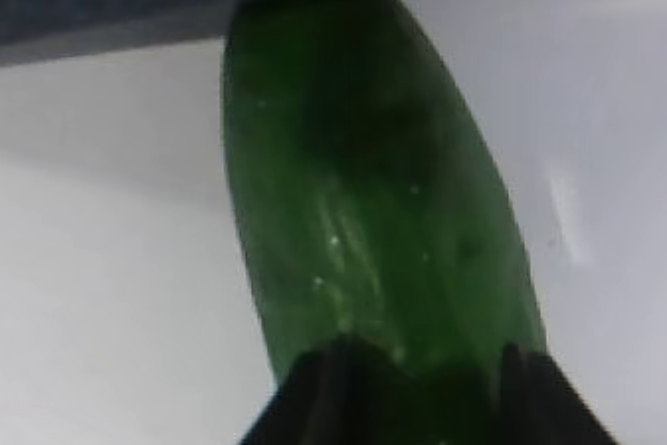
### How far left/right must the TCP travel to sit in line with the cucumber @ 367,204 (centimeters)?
Left: 0.6 cm.

